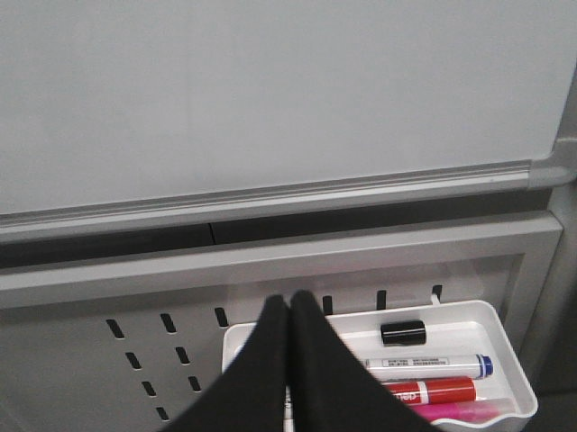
Query: What's the 3D distance the surface at x=299, y=101 to the surface at x=540, y=92?
(A) 81 millimetres (B) 123 millimetres
Result: B
Query: What's the distance to the surface at x=389, y=384 from the camera position?
(A) 621 millimetres (B) 298 millimetres (C) 1295 millimetres
Result: B
Query: Distance between the surface at x=445, y=127 and the surface at x=66, y=350 please
(A) 705 millimetres (B) 322 millimetres (C) 1544 millimetres
Result: B
Query: For the surface at x=442, y=266 and the surface at x=540, y=92, whose distance to the camera is larger?
(A) the surface at x=442, y=266 (B) the surface at x=540, y=92
Result: A
Query: What is the distance between the camera and the surface at x=445, y=127?
(A) 142 millimetres (B) 394 millimetres (C) 237 millimetres
Result: C
Query: The surface at x=442, y=266 and the surface at x=389, y=384: distance?
(A) 58 millimetres (B) 88 millimetres (C) 38 millimetres
Result: B
Query: How far back from the lens is the surface at x=66, y=350?
(A) 210 millimetres (B) 579 millimetres (C) 349 millimetres
Result: C
